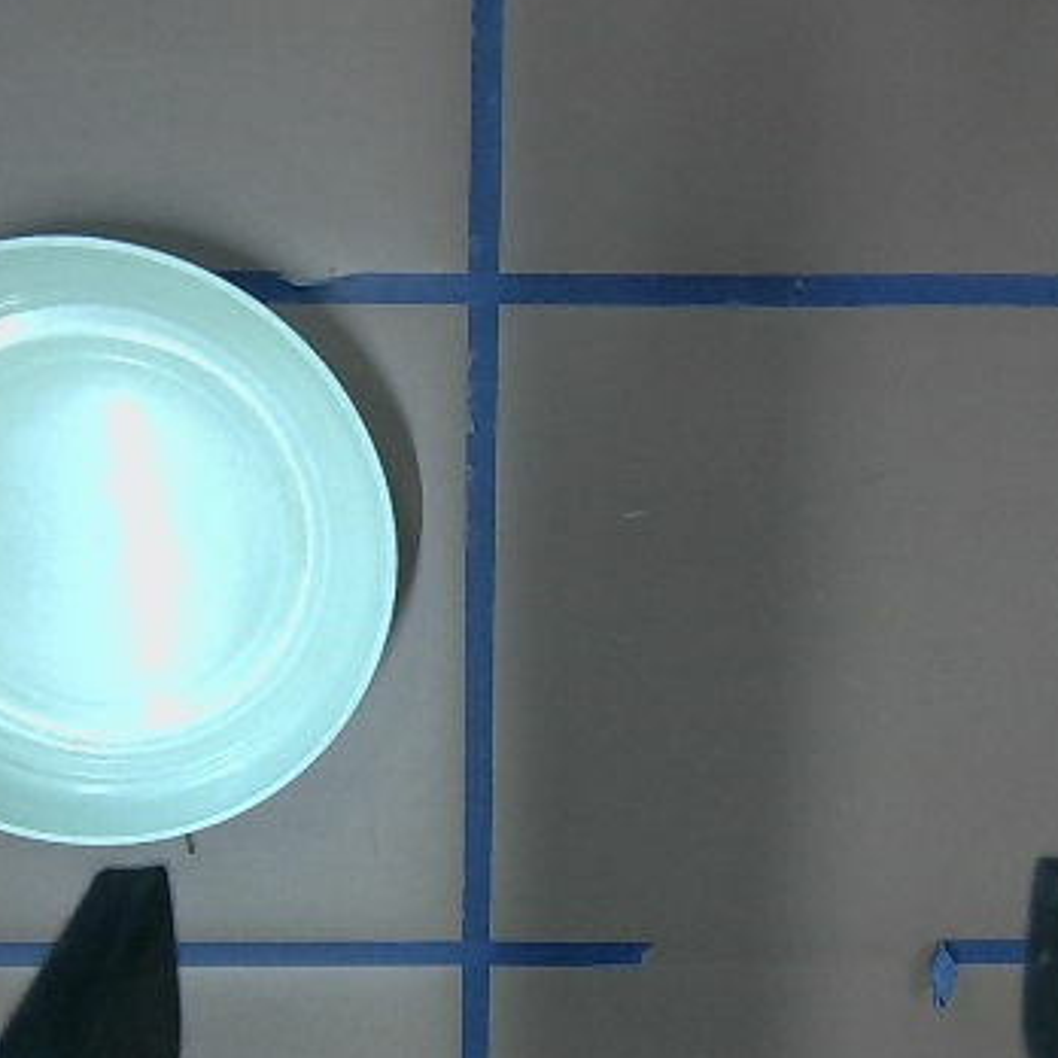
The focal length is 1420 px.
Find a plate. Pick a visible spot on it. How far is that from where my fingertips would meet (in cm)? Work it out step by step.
Where the fingertips would meet: at (598, 899), depth ≈ 15.9 cm
Plate: at (83, 536), depth ≈ 46.6 cm
Ahead = object depth - fingertip depth = 46.6 - 15.9 = 30.7 cm
Right of the fingertips ≈ -14.6 cm
Down from the fingertips ≈ -4.4 cm
Total distance = √(ahead² + right² + down²) = √(30.7² + (-14.6)² + (-4.4)²) = 34.3 cm
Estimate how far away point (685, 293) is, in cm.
45.3
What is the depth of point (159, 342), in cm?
44.6
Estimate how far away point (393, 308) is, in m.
0.453
